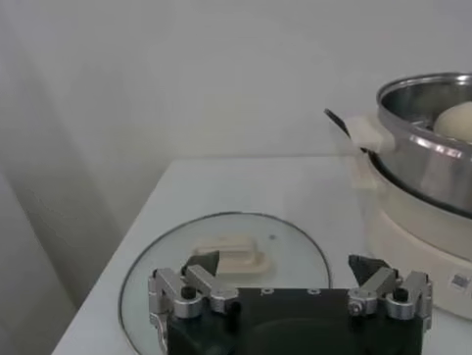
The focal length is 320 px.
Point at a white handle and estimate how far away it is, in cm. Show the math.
Pixel: (371, 136)
Edge pixels: (353, 141), (384, 127)
Apparent span = √((384 - 353)² + (141 - 127)²) = 34 px
True span ≈ 4.1 cm
Depth = focal length × true span / apparent span = 320 × 4.1 / 34 = 38.6 cm
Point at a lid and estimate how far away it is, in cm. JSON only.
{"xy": [260, 261], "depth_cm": 43.5}
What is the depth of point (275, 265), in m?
0.468
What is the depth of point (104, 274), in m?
0.466
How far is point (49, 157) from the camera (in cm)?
75.9
